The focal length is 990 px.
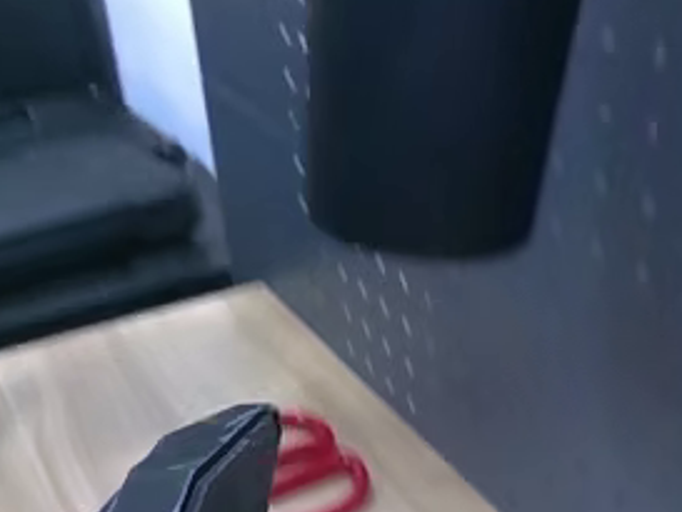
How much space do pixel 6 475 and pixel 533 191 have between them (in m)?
0.365

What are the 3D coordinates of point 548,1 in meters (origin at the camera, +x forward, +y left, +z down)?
(0.228, -0.047, -0.057)

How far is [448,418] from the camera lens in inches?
18.44

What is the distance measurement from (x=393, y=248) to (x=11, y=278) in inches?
29.98

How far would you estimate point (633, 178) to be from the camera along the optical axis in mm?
310

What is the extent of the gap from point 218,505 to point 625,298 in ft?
0.806

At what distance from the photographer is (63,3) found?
4.813 feet

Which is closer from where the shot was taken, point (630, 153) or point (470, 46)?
point (470, 46)

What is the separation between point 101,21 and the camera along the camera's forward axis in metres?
1.497

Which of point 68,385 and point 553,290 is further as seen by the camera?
point 68,385

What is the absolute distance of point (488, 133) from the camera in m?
0.235

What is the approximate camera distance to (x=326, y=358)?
59.0 centimetres

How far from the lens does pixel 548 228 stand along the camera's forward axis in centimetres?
36.0

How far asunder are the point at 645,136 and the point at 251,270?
429mm

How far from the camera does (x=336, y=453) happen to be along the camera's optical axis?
1.640ft

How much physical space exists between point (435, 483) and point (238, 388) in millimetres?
146

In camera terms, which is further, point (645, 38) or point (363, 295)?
point (363, 295)

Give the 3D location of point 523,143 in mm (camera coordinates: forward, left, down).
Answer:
(240, -44, -27)

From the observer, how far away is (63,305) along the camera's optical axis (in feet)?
3.019

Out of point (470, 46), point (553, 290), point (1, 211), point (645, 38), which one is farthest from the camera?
point (1, 211)

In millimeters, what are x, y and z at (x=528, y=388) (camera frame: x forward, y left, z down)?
(396, -76, 53)

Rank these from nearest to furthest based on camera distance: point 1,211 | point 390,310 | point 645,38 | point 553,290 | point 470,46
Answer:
point 470,46
point 645,38
point 553,290
point 390,310
point 1,211
